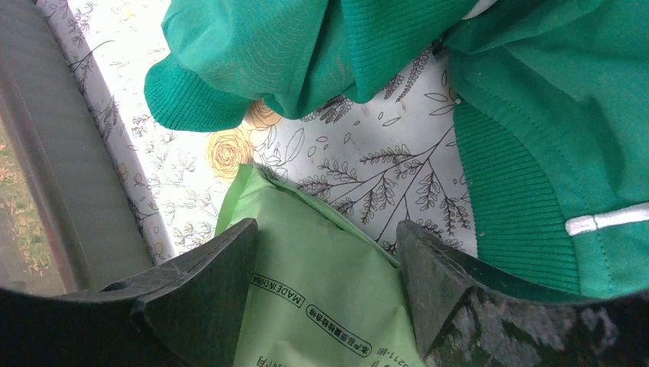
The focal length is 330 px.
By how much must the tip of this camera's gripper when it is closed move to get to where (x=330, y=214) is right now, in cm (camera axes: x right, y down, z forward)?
(0.2, -0.5, 1.4)

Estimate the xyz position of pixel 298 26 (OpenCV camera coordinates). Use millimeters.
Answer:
(-9, -50, 102)

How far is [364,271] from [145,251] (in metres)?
0.173

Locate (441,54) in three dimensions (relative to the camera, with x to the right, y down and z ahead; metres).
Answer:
(0.050, -0.058, 0.144)

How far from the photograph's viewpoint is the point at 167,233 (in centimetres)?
23.4

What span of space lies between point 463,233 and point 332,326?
0.228 ft

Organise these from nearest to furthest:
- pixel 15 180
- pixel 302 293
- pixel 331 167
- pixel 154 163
1. pixel 302 293
2. pixel 331 167
3. pixel 154 163
4. pixel 15 180

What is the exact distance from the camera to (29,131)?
0.197 meters

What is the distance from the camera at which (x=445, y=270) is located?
89mm

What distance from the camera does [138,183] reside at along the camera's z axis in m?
0.244

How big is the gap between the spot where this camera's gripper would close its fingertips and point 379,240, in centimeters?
3.1

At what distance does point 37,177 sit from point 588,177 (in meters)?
0.257

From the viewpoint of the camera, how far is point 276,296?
0.452 ft

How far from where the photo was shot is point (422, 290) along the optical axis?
10.9 centimetres

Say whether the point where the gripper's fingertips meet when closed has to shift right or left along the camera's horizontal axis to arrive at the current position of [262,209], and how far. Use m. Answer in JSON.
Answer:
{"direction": "left", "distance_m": 0.031}

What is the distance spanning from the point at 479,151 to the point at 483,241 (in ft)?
0.104

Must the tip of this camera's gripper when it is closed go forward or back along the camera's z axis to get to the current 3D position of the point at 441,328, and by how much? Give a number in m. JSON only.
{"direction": "back", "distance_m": 0.059}

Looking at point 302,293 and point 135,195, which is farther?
point 135,195

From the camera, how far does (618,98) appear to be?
3.09 inches

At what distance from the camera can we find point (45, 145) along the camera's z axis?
205 millimetres

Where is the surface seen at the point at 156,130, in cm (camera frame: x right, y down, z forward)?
(-12.0, -4.0, 23.1)

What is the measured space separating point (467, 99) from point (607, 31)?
4.5 centimetres

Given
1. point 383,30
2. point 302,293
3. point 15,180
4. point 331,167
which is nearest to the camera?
point 383,30

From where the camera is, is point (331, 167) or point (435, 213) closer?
point (435, 213)

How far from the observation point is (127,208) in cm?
24.1

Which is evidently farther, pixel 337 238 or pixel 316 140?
pixel 316 140

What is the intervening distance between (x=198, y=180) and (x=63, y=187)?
7.9 cm
